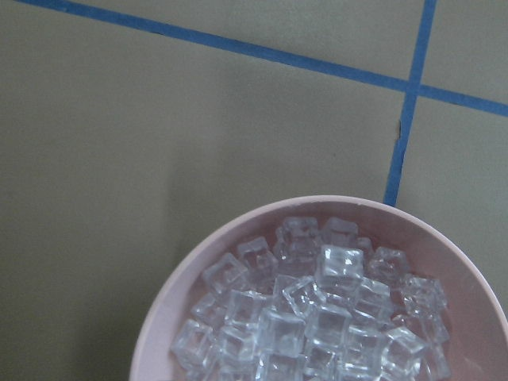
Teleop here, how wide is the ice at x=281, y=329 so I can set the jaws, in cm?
Somewhere near 3 centimetres.

